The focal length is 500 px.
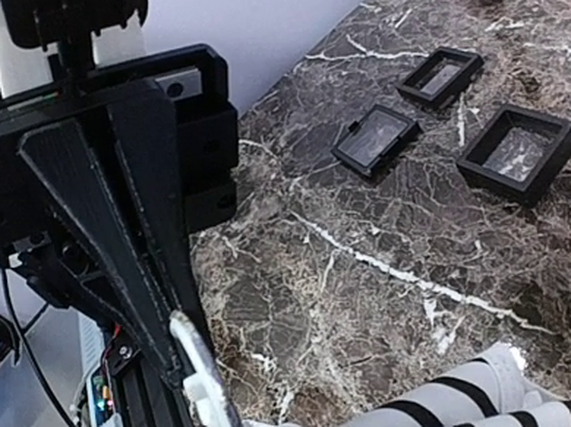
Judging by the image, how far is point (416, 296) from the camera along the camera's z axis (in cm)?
33.5

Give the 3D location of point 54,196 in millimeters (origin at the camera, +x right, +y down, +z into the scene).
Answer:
(-61, -5, 124)

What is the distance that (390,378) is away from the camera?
306mm

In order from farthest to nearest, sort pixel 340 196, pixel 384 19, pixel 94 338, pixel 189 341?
pixel 384 19 → pixel 94 338 → pixel 340 196 → pixel 189 341

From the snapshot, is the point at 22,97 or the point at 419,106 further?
the point at 419,106

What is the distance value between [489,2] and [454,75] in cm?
14.7

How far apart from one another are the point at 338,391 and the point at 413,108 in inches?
10.84

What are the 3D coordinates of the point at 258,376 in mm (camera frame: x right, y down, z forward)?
(-20, 127, 377)

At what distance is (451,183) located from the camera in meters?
0.38

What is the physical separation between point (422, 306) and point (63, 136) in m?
0.26

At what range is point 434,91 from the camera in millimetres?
457

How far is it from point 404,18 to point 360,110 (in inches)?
6.71

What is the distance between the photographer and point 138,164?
0.431ft

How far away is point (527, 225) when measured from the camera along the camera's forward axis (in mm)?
310

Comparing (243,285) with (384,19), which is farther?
(384,19)

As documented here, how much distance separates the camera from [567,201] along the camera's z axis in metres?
0.30

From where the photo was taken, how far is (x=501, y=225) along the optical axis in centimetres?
32.4

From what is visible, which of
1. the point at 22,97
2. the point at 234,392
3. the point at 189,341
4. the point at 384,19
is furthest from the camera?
the point at 384,19

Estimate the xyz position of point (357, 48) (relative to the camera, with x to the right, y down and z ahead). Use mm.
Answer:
(93, -209, 611)

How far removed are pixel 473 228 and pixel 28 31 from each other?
0.31 metres

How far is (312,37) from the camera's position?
723 mm

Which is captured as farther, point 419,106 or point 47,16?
point 419,106

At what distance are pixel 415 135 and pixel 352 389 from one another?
0.23 meters
